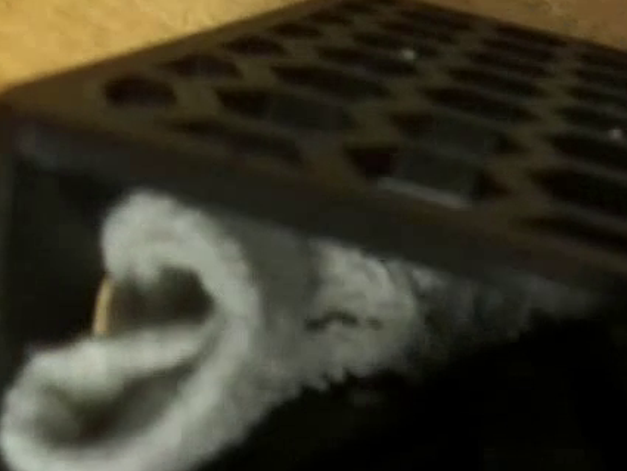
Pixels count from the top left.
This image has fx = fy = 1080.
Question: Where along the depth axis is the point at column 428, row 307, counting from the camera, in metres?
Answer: 0.132 metres

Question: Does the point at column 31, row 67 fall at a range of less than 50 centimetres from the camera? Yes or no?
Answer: Yes

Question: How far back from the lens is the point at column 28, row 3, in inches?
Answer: 8.9 inches

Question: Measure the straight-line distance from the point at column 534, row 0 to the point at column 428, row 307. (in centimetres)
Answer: 10.0 centimetres

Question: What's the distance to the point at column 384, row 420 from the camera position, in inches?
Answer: 4.8 inches

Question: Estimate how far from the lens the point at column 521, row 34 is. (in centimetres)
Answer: 19.9 centimetres

